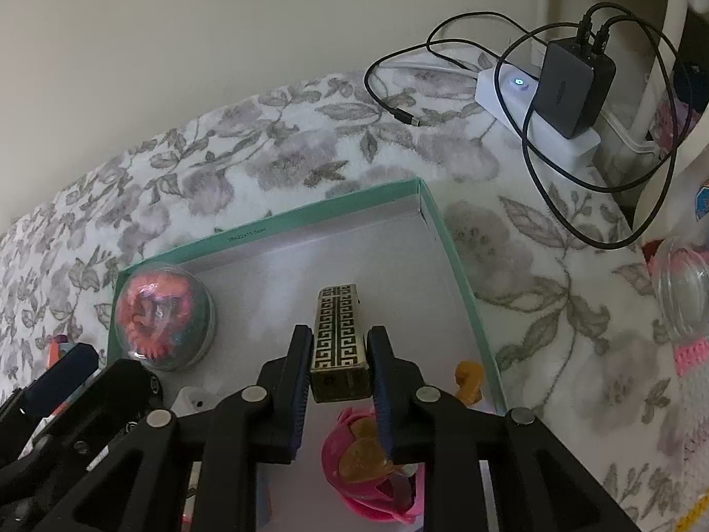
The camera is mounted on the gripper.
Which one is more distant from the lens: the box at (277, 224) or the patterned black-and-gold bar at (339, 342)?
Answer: The box.
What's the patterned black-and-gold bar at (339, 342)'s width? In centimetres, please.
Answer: 1.9 centimetres.
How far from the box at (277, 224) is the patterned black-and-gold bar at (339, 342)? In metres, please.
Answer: 0.105 metres.
